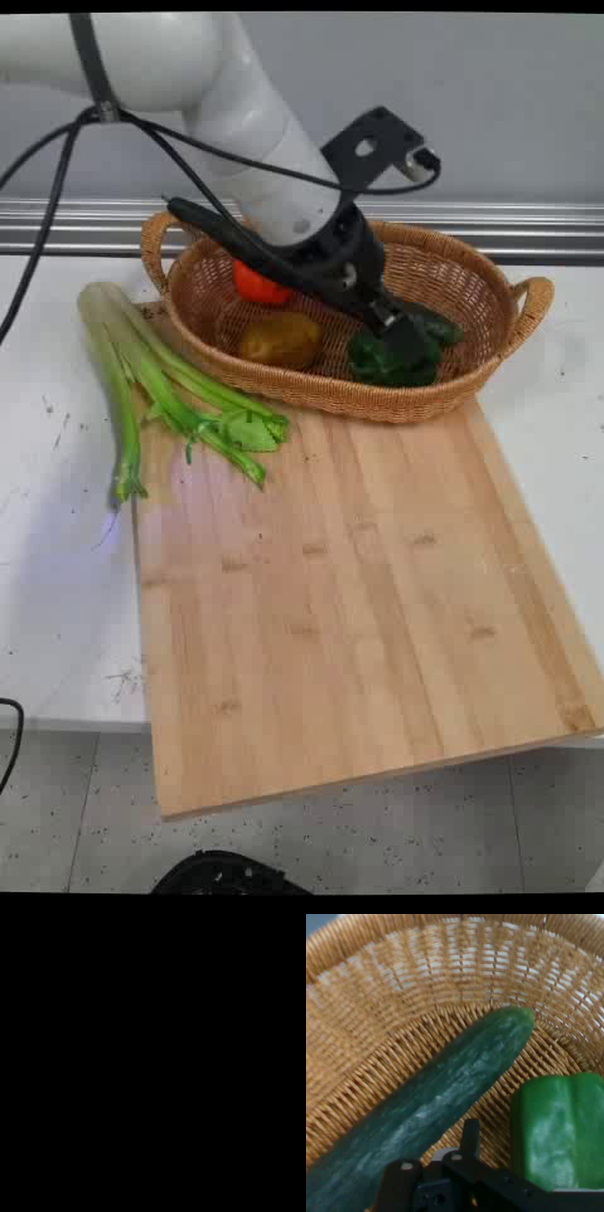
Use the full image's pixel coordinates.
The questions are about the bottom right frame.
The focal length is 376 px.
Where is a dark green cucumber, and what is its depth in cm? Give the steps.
Position in the image: (436, 1100)
Edge pixels: (395, 1091), (440, 1137)
Size in pixels = √((440 - 395)² + (1137 - 1091)²) = 64 px
Physical size ≈ 3.6 cm
Depth = focal length × physical size / size in pixels = 376 × 3.6 / 64 = 21.2 cm
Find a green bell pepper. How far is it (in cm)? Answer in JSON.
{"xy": [573, 1118], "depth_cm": 19.6}
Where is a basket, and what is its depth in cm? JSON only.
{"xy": [424, 1006], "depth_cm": 27.2}
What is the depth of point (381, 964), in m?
0.246
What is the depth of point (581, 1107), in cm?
19.9
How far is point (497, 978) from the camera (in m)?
0.272
